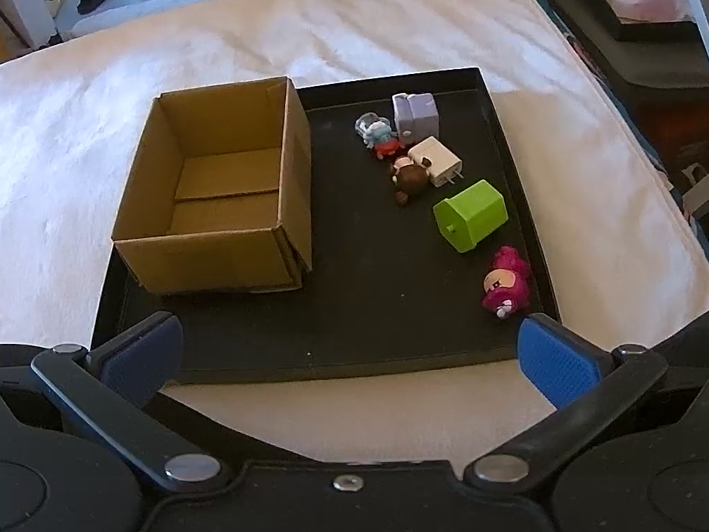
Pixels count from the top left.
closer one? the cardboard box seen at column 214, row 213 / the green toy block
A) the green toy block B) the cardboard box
A
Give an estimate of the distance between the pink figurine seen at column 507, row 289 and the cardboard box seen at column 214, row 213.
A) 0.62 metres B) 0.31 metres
B
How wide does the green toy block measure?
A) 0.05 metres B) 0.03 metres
A
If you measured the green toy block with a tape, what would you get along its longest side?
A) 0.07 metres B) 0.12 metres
A
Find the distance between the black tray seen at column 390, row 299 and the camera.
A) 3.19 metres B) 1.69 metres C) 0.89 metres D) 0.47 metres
D
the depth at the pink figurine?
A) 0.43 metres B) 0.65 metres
A
